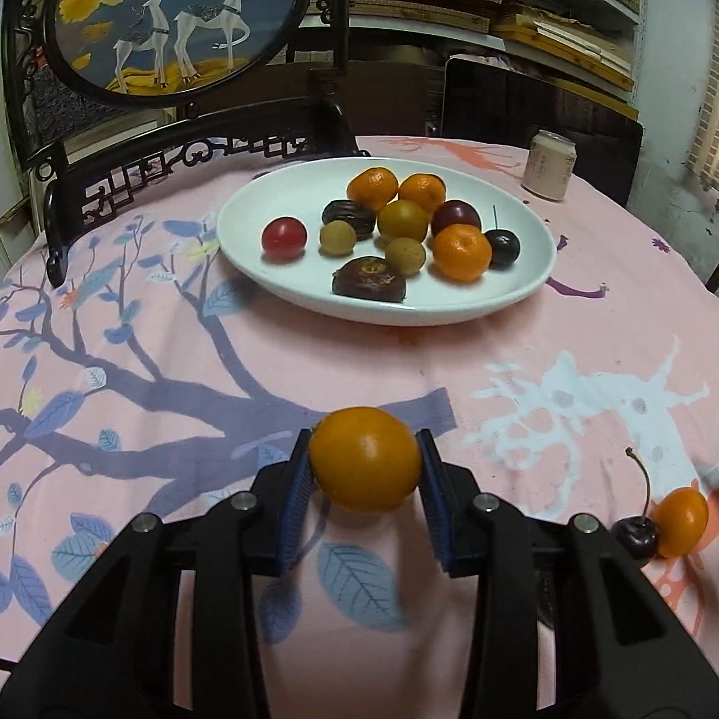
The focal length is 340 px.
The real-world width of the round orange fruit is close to 3.5cm.
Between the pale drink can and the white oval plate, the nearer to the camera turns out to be the white oval plate.
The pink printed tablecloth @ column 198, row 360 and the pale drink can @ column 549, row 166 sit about 44.5cm from each other.
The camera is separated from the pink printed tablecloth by 17.2cm.
